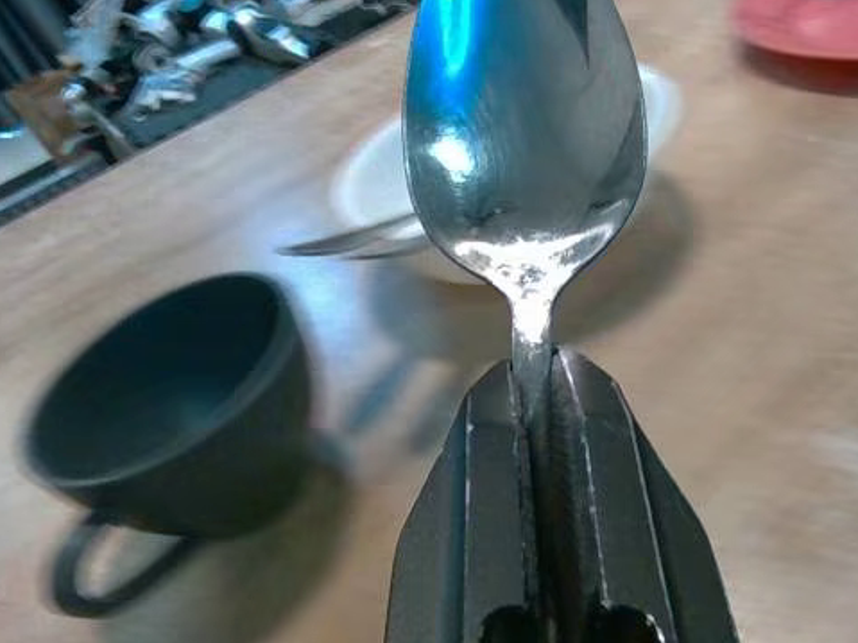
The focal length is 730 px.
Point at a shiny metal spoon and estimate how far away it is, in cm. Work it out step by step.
Pixel: (525, 149)
Edges: (407, 175), (643, 163)
Size in the image = √((643 − 407)² + (175 − 163)²) = 236 px
Physical size ≈ 4.2 cm
Distance = focal length × physical size ÷ size in the image = 730 × 4.2 ÷ 236 = 13.0 cm
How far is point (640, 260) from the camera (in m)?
0.291
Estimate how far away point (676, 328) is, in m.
0.255
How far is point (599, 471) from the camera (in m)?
0.075
